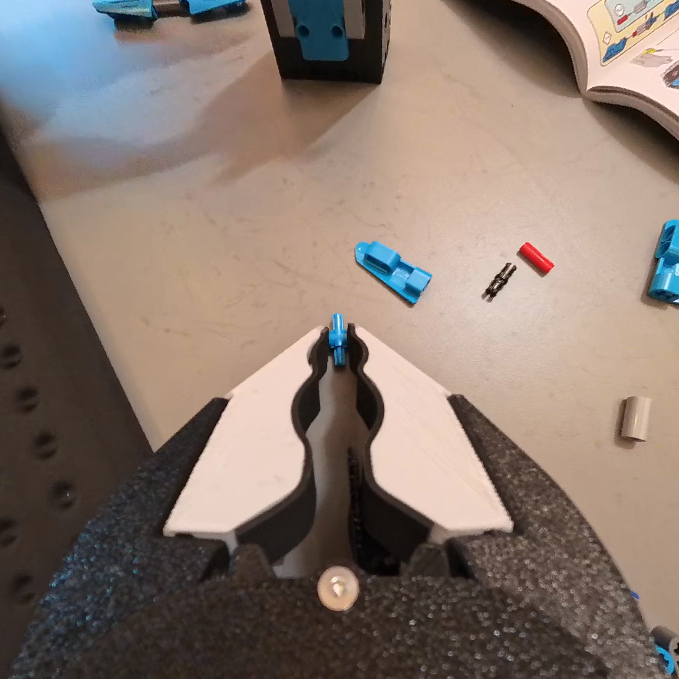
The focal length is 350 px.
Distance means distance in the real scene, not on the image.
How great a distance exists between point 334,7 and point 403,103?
0.050m

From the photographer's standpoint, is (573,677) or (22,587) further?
(22,587)

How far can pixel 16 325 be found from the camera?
0.502 feet

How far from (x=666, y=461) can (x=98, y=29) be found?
1.233 ft

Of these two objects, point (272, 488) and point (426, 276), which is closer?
point (272, 488)

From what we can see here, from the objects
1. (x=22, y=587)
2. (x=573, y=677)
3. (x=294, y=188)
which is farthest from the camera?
(x=294, y=188)

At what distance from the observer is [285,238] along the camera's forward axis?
0.574ft

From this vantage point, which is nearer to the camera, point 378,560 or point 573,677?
point 573,677

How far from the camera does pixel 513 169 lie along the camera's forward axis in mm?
172

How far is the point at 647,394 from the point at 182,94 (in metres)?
0.274

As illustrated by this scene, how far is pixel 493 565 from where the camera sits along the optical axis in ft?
0.180

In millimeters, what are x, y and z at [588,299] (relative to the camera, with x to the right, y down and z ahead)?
(106, -16, 149)

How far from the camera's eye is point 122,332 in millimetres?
168

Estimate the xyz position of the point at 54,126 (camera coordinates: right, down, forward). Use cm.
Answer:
(-16.3, -12.1, 21.3)

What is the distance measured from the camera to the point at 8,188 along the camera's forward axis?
0.616 ft

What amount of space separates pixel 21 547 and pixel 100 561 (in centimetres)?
10.7

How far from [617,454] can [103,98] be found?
0.316 meters

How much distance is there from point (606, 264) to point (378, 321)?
0.101m

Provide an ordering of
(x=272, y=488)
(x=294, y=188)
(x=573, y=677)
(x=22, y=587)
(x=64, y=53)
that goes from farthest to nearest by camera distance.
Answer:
(x=64, y=53) → (x=294, y=188) → (x=22, y=587) → (x=272, y=488) → (x=573, y=677)

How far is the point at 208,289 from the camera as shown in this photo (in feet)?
0.560

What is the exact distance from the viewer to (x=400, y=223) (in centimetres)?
17.0

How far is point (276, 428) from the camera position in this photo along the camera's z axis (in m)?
0.084

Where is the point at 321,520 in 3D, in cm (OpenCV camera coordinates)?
(-0.7, 7.2, 13.3)
